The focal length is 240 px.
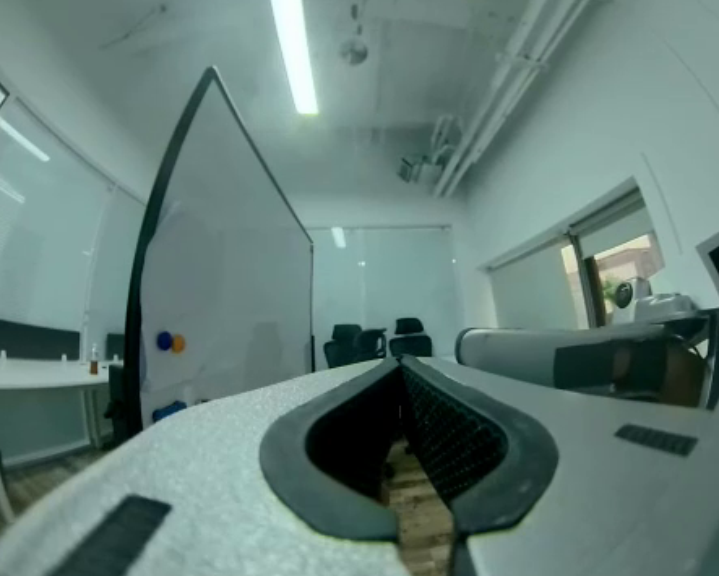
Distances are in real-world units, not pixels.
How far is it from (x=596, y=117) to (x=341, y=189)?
274.7 centimetres

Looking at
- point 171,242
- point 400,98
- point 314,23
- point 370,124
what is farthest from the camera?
point 370,124

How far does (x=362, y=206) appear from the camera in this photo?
9.732 ft

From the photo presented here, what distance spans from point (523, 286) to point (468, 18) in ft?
8.622

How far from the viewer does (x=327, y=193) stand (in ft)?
9.765

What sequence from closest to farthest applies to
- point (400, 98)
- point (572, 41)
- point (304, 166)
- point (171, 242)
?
point (171, 242), point (572, 41), point (400, 98), point (304, 166)

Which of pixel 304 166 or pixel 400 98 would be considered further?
pixel 304 166

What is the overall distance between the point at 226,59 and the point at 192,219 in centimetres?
259.3

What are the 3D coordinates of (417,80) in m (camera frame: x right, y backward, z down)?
(0.561, -1.907, -2.123)

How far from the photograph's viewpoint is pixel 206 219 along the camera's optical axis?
1.492ft

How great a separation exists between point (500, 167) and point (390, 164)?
148.0 centimetres

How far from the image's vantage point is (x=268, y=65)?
176.2 cm

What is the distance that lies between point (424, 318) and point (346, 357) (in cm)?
98.2

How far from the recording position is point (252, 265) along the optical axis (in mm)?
697

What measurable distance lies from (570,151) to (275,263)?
203.7cm

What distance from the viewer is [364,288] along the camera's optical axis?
9.239ft

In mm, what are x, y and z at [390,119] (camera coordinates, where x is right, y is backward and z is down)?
(340, -2520, -2049)

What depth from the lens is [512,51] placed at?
0.947 meters

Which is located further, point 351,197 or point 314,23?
point 351,197

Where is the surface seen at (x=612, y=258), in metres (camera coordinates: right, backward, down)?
(1.783, -1.215, -0.117)

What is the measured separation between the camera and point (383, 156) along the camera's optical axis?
3.015 m

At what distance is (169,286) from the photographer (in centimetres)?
36.6

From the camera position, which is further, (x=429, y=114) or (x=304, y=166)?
(x=304, y=166)
